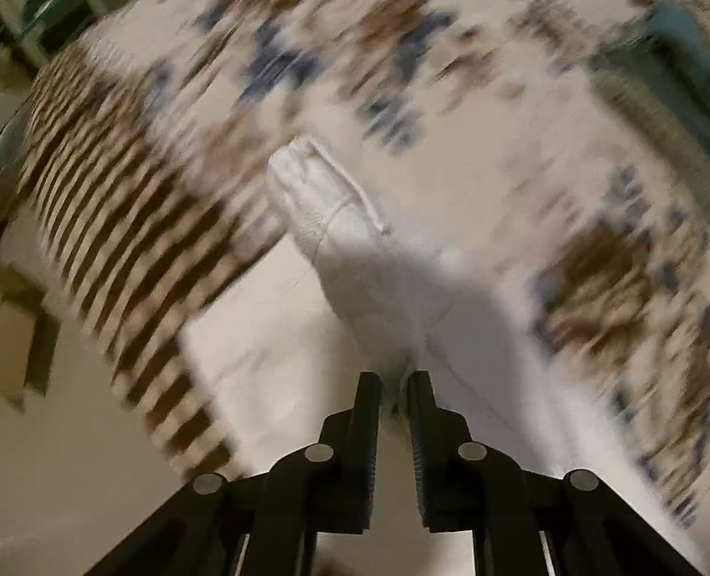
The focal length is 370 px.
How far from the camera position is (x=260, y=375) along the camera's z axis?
266 mm

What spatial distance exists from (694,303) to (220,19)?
28.27 inches

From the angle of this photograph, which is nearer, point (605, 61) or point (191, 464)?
point (191, 464)

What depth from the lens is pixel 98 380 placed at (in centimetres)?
27.7

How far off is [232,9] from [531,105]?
415 millimetres

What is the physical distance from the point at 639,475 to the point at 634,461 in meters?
0.023

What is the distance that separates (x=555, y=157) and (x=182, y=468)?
476mm

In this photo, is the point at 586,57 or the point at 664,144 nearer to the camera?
the point at 664,144

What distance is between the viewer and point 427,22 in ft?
1.164

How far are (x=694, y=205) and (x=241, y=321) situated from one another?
22.38 inches

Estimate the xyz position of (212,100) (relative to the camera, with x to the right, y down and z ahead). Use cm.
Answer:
(-16.1, -20.4, 33.7)

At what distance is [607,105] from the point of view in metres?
0.339

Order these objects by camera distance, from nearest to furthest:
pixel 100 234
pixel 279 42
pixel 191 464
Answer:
pixel 191 464 < pixel 100 234 < pixel 279 42

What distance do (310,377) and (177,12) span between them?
0.558 metres

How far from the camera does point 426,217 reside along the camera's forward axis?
1.011 ft

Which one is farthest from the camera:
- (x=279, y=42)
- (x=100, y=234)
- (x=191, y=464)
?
(x=279, y=42)

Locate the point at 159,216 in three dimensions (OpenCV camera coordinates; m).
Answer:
(-0.189, -0.068, 0.306)

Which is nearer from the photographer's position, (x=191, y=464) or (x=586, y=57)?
(x=191, y=464)

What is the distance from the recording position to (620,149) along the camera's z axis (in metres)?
0.328

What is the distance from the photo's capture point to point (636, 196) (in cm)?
31.7

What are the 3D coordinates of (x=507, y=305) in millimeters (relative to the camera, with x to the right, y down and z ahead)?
(133, 16, 295)

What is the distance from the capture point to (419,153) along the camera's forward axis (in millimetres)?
320

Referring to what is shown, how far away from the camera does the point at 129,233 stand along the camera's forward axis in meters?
0.303
